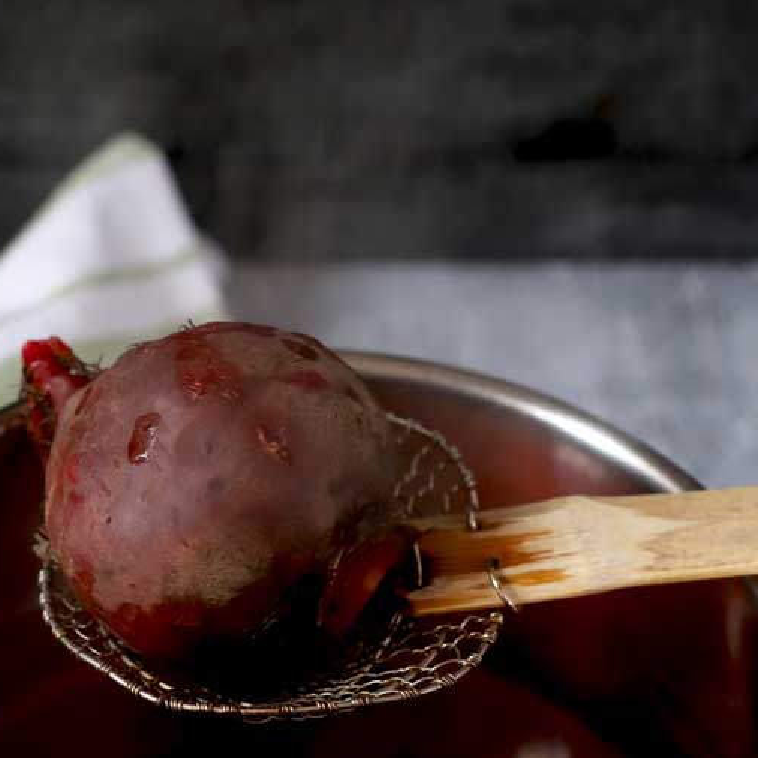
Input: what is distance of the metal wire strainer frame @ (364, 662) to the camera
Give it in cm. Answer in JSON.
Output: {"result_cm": 57.1}
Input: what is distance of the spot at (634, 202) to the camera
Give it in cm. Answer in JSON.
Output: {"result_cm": 85.5}
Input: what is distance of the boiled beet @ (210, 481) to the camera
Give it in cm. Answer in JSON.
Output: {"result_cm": 52.8}
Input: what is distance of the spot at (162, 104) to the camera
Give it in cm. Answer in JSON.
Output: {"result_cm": 82.8}
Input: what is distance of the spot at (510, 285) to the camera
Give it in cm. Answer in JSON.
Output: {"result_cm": 85.4}
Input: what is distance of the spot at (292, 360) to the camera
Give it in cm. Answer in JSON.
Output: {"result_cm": 54.1}
